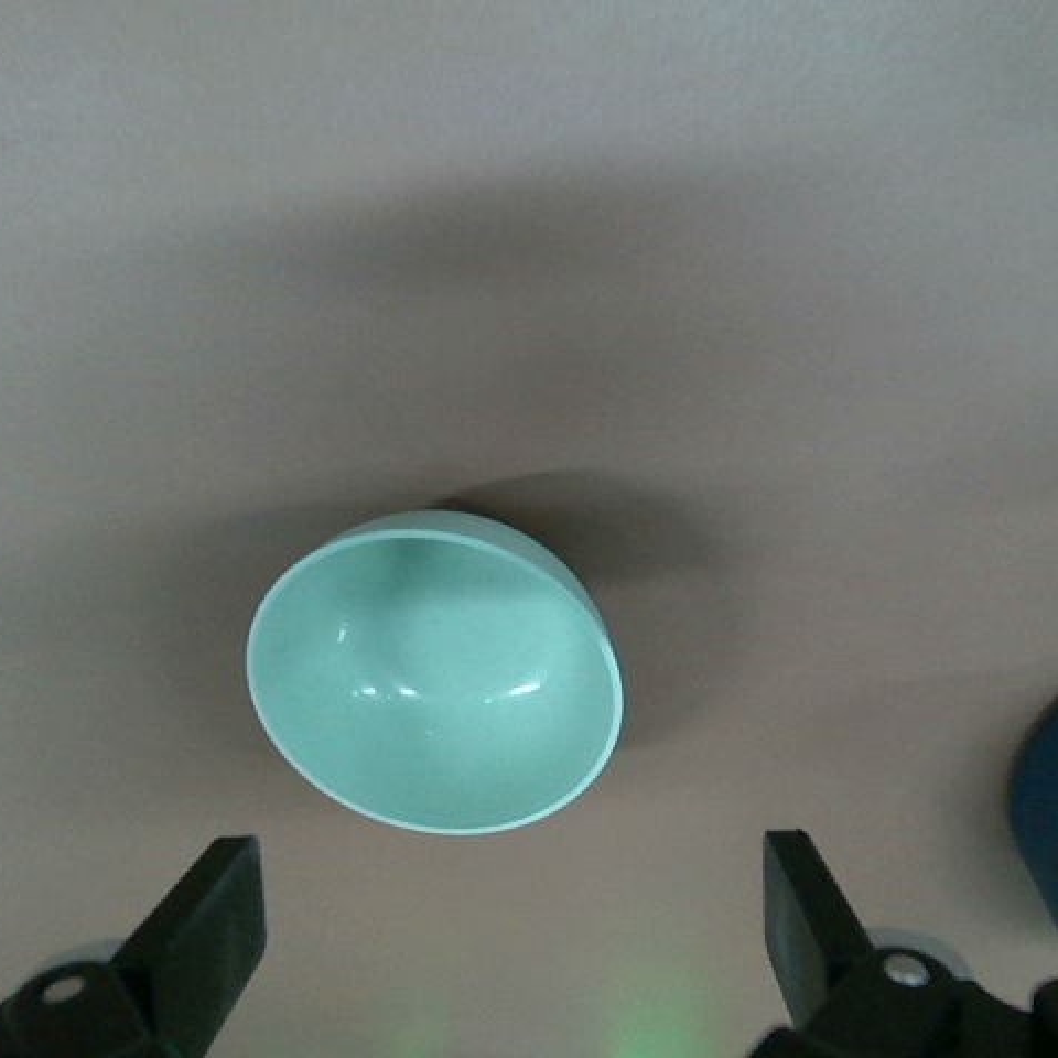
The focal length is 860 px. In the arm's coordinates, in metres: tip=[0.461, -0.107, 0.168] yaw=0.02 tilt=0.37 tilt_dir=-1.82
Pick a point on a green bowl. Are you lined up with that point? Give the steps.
Green bowl: at (437, 673)
Going straight down, the gripper lands at: (583, 482)
Offset right in the image ≈ -0.061 m
Offset up in the image ≈ -0.085 m
Image right, in the arm's axes = (cos(yaw), sin(yaw)) = (cos(0.02), sin(0.02)) = (1.000, 0.020)
Image up, in the arm's axes = (-sin(yaw), cos(yaw)) = (-0.020, 1.000)
Move = offset right × image right + offset up × image up = -0.061 × (1.000, 0.020) + (-0.085) × (-0.020, 1.000) = (-0.059, -0.086) m
Target = tip + move = (0.461, -0.107) + (-0.059, -0.086) = (0.402, -0.193) m
Distance to move = √((-0.059)² + (-0.086)²) = 0.104 m
Lined up (within 0.02 m)? 0.104 ≥ 0.02, so no
